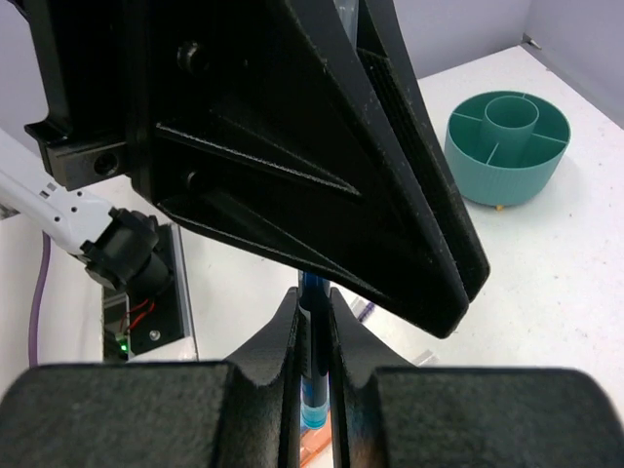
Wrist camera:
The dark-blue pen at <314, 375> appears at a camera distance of 120 mm.
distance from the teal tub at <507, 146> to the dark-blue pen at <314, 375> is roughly 463 mm
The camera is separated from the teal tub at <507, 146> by 482 mm.
